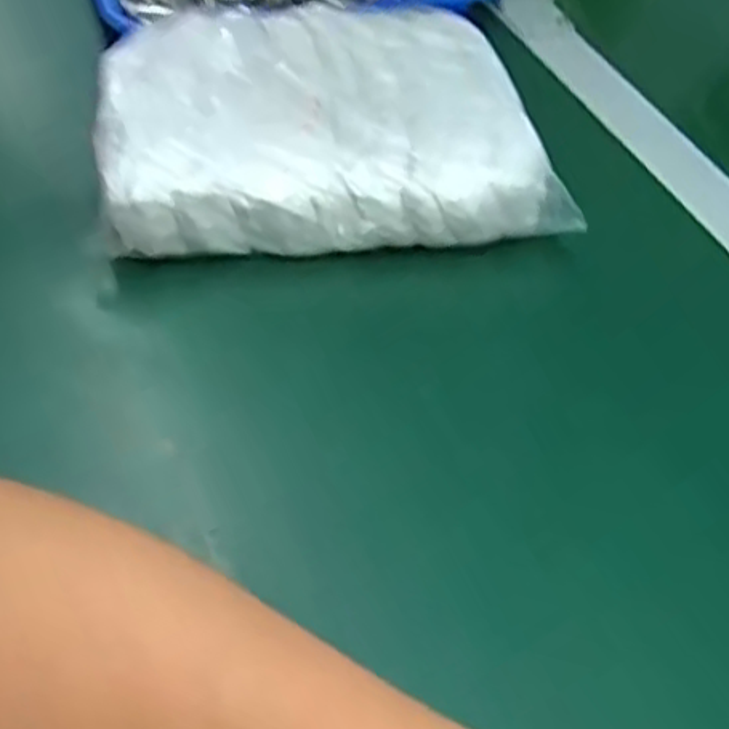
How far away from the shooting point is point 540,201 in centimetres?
46.2

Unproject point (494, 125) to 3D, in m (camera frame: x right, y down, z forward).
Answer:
(0.064, -0.118, 0.471)

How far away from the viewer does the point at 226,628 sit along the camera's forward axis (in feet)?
0.859

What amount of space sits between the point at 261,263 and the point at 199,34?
0.143 meters

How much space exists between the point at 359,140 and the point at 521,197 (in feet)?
0.272

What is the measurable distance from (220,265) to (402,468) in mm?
134

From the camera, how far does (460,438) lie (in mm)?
472

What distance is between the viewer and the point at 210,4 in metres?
0.556

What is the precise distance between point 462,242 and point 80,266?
7.21 inches

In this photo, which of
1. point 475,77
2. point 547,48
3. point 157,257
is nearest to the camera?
point 157,257

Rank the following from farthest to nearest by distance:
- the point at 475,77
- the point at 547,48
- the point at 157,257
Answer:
the point at 547,48 → the point at 475,77 → the point at 157,257

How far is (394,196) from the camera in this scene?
17.55 inches

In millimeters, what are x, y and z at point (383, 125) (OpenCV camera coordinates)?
(9, -116, 466)

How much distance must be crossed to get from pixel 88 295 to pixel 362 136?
0.498ft

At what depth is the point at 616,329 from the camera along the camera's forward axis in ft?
1.551

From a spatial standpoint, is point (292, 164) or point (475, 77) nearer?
point (292, 164)

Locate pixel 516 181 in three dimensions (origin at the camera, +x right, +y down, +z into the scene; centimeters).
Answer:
(7.3, -8.7, 45.6)

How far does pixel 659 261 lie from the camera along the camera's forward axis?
1.528ft

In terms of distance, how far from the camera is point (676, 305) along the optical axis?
0.470 metres

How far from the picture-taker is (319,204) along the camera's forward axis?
43.7 centimetres

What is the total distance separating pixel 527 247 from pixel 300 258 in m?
0.113

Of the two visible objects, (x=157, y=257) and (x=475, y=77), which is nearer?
(x=157, y=257)
